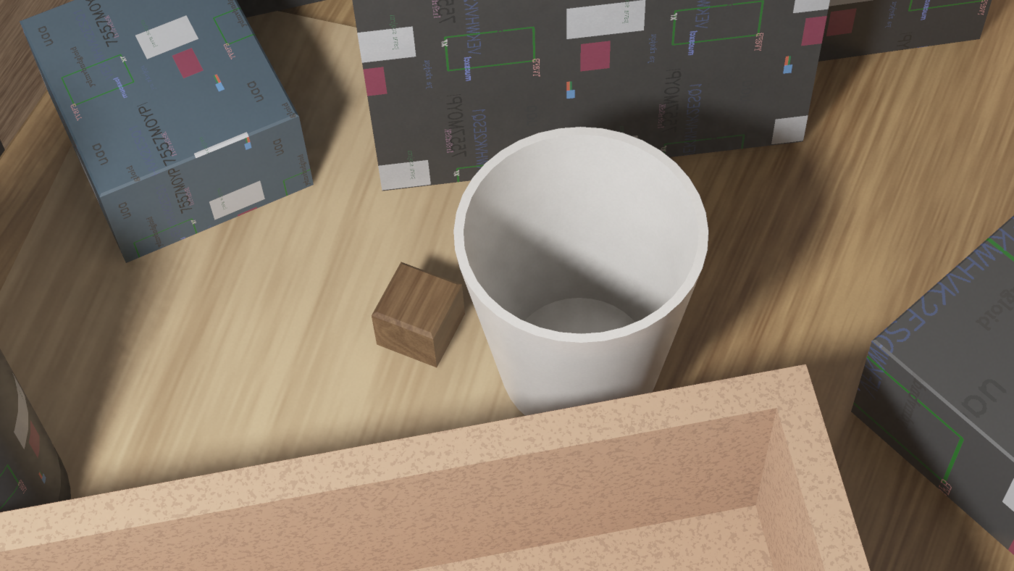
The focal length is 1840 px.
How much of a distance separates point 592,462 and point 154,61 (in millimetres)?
226

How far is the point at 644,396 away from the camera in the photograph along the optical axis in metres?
0.56

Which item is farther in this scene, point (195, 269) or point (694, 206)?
point (195, 269)

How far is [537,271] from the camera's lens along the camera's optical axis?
63.7 centimetres

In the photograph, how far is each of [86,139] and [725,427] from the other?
0.815ft

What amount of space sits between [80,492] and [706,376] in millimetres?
218

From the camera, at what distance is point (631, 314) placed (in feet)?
2.12

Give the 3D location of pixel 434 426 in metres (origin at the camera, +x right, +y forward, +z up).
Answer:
(-0.025, 0.635, -0.048)

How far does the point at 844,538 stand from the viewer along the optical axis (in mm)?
532

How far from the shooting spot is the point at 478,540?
23.48 inches

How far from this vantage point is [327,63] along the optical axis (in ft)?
2.35

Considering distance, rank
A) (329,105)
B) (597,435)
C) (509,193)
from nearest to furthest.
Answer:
1. (597,435)
2. (509,193)
3. (329,105)

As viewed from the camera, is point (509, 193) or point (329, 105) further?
point (329, 105)

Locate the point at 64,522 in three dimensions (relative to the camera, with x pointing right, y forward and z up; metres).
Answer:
(-0.130, 0.541, -0.069)

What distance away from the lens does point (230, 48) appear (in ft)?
2.18

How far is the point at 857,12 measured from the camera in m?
0.69

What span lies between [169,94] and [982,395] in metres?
0.30
